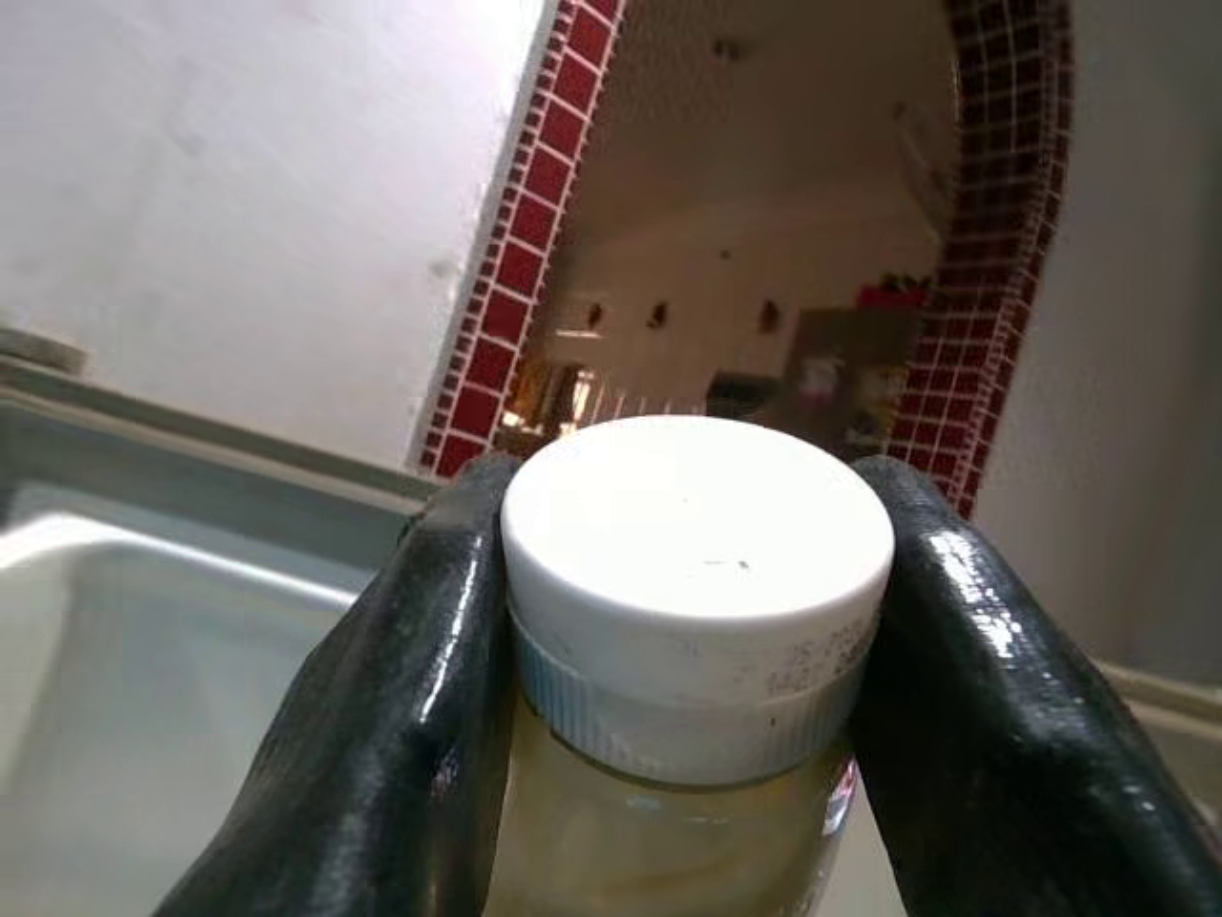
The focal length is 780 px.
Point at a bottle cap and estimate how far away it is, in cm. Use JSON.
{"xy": [697, 562], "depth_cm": 6.6}
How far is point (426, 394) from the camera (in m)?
0.83
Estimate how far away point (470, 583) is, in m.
0.07
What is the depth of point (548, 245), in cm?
85.8
